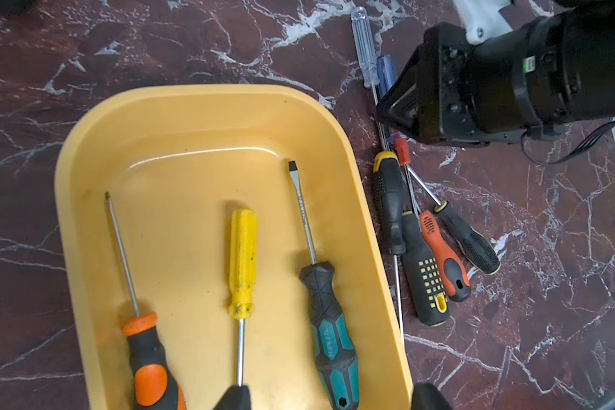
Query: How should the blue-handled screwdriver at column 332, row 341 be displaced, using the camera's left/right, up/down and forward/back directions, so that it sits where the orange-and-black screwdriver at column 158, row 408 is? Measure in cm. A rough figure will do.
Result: 10 to the left, then 1 down, then 5 back
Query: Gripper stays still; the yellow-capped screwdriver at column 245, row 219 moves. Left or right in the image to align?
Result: right
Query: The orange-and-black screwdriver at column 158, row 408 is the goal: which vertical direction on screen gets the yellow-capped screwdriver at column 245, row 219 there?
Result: down
